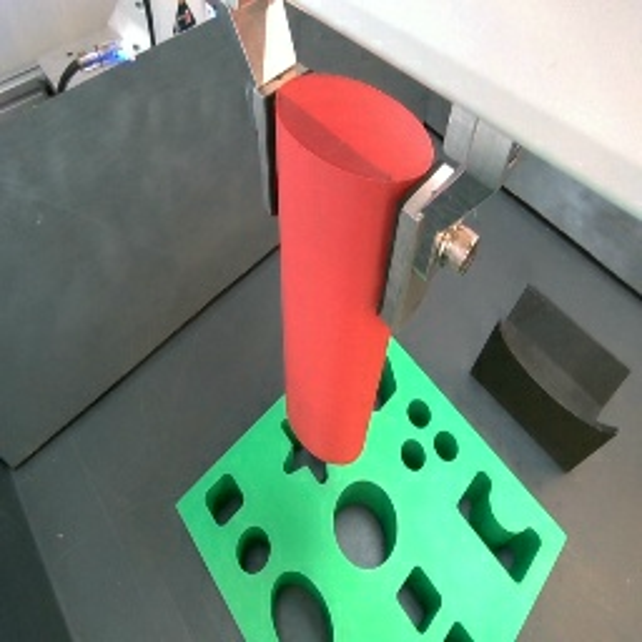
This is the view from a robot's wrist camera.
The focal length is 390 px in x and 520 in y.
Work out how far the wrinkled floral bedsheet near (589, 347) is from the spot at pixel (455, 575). I don't see the wrinkled floral bedsheet anywhere in the frame.
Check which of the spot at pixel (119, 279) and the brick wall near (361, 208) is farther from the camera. I can't spot any brick wall.
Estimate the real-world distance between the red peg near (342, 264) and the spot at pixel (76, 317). 34.6 centimeters
